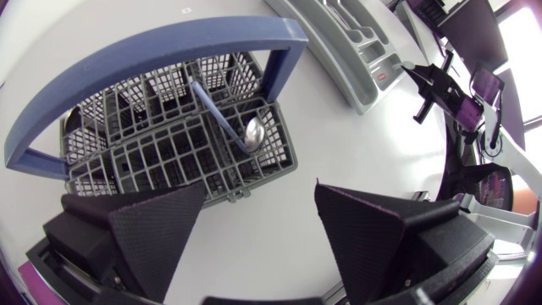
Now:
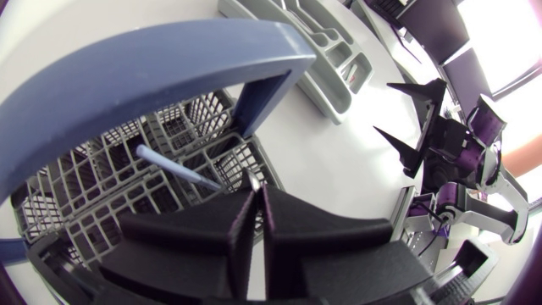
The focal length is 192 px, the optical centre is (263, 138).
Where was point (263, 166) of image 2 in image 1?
[279, 125]
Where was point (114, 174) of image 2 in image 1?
[163, 113]
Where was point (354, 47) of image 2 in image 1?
[388, 48]
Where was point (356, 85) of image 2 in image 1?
[386, 83]
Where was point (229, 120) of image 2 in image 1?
[258, 87]
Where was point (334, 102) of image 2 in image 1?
[360, 94]
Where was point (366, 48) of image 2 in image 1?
[402, 51]
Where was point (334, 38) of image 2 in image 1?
[369, 36]
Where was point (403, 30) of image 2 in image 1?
[445, 39]
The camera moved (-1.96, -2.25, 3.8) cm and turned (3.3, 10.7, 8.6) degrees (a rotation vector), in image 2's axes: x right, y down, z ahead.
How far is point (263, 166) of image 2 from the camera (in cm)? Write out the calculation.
Same point in image 1: (279, 125)
Lens distortion: small
With the camera's turn undone = (279, 125) rotated by (-3.3, -10.7, -8.6) degrees = (242, 136)
Parallax in y = 136 - 166 = -30 px
Pixels from centre = 136 - 138 = -2 px
Depth = (focal length * move down - pixels from centre * move ahead) / parallax = (192 * (-2.25) - (-2) * 3.8) / (-30) = (-432 - (-7.6)) / (-30) = -424.4 / (-30) = 14.1 cm
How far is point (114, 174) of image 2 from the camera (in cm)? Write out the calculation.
Same point in image 1: (163, 113)
Lens distortion: too large to triangulate
Depth by eye ≈ 9.1 cm
